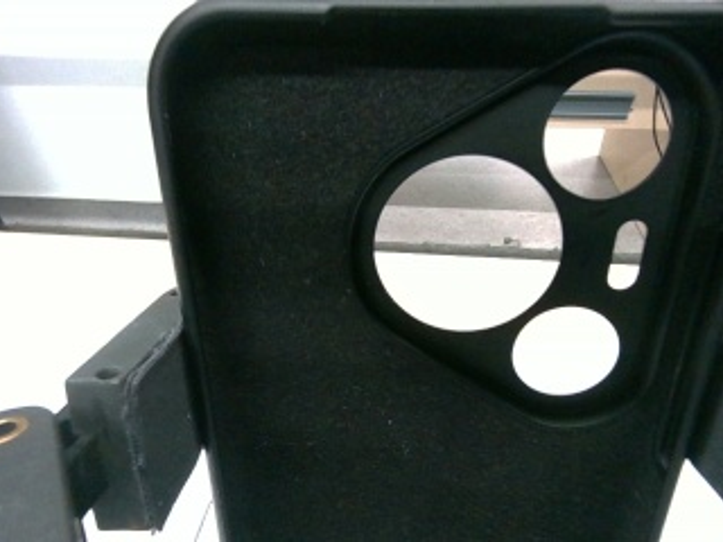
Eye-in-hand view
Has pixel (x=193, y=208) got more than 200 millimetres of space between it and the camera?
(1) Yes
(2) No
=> 2
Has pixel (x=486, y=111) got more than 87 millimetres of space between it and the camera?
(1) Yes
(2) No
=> 2
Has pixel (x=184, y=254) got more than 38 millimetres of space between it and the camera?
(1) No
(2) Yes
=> 2
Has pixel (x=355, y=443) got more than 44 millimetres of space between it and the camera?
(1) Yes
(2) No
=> 1
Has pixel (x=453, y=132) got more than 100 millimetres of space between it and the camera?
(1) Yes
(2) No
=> 2
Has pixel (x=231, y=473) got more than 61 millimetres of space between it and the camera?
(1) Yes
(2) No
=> 1
